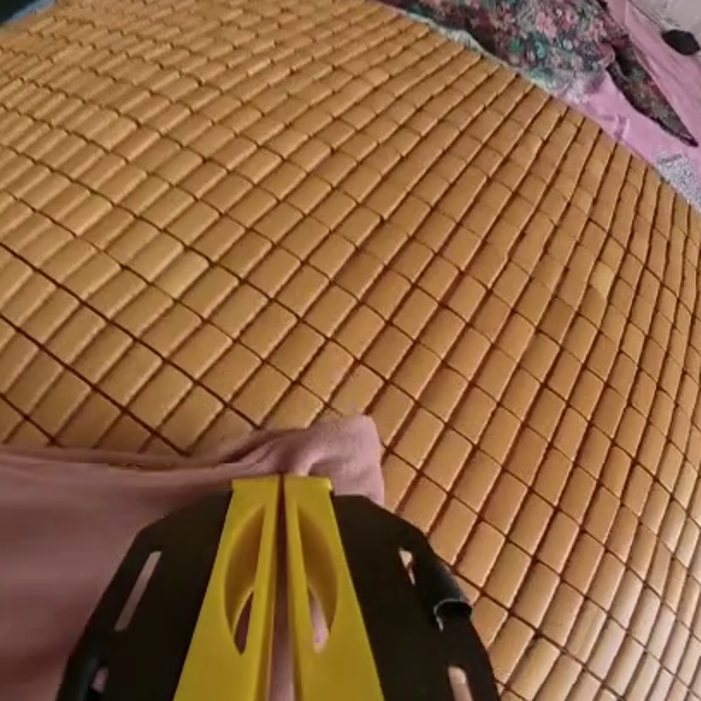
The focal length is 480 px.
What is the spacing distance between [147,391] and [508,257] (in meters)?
0.353

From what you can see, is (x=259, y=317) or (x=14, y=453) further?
(x=259, y=317)

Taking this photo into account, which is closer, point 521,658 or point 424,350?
point 521,658

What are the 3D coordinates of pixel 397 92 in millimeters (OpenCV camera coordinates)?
(63, -316, 565)

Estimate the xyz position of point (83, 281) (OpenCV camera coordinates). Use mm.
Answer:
(-203, -63, 344)

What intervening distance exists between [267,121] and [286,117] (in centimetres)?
2.1

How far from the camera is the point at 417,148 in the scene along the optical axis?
516 millimetres

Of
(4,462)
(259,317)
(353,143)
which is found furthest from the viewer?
(353,143)

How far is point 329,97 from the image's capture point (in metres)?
0.527

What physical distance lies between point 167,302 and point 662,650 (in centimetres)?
50.2

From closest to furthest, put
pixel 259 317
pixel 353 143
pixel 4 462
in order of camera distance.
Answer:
pixel 4 462 → pixel 259 317 → pixel 353 143

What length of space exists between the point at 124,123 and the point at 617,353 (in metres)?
0.534

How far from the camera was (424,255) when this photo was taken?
44.1cm

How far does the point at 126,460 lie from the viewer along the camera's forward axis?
0.915 feet

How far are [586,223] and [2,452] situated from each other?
1.998 ft

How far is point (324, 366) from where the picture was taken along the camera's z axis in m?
0.359

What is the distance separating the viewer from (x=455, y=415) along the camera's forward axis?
0.368 metres

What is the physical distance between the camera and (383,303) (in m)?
0.402

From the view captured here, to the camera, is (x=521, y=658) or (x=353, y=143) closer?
(x=521, y=658)

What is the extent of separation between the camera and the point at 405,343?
389 mm

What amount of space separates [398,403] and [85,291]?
0.833 feet

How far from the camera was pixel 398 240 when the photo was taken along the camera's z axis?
0.443 metres

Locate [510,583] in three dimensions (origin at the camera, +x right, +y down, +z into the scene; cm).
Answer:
(12.2, 16.1, 31.6)
